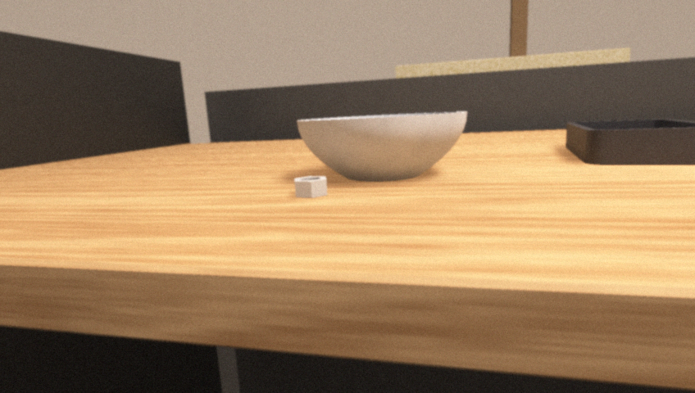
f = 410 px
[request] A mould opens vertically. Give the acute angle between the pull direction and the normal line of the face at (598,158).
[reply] 90 degrees
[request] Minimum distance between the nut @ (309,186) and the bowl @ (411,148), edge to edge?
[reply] 2.0 cm
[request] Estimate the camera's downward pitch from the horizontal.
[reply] 12 degrees
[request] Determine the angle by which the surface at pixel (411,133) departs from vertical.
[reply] 18 degrees
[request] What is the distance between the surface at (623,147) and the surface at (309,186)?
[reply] 23.7 cm
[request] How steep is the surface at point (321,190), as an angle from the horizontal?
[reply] 90 degrees
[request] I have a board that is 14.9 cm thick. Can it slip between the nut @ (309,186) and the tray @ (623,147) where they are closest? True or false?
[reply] true
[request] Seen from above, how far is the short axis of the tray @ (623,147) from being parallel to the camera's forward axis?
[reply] 68 degrees
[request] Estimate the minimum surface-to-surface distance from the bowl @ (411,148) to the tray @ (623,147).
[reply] 10.0 cm
